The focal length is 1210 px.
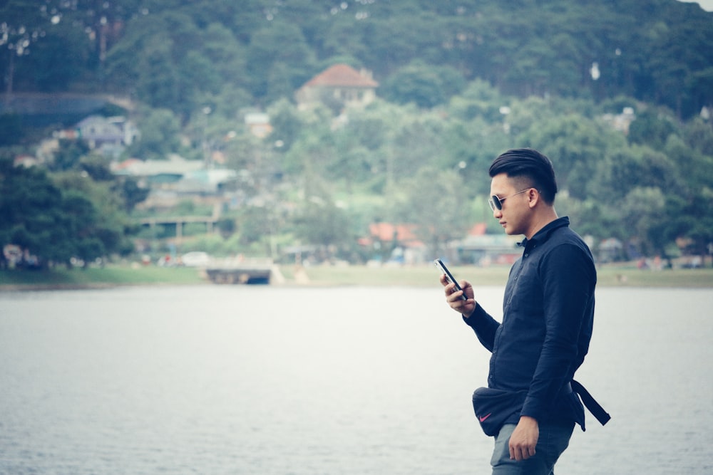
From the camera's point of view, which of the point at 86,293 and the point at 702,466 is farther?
the point at 86,293

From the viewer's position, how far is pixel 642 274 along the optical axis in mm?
74312

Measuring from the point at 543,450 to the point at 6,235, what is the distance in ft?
223

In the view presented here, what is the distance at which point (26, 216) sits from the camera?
238 ft

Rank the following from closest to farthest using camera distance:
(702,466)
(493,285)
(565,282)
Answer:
(565,282), (702,466), (493,285)

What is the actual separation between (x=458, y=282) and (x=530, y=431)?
32.5 inches

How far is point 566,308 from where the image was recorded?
527cm

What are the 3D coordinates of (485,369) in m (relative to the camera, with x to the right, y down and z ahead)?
(3.98, 4.05, 37.25)

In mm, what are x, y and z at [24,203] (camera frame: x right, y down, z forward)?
(-20098, -2072, 73375)

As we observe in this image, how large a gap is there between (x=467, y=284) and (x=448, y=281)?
0.39 feet

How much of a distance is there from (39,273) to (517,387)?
71.0 metres

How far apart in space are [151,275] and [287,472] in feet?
209

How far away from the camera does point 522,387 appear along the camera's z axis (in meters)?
5.52

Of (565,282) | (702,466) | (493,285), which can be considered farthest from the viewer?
(493,285)

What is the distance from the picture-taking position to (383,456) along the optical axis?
18.2 meters

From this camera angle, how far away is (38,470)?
1678 cm

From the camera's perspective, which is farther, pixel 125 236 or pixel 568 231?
pixel 125 236

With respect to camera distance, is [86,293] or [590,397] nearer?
[590,397]

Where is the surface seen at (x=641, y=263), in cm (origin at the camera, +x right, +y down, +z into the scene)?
(1801, 167, 7662)

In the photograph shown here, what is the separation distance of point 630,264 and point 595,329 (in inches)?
1022

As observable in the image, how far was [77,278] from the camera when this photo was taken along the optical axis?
7475 centimetres

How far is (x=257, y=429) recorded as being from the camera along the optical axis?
70.5 feet

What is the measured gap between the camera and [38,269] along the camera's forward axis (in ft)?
243
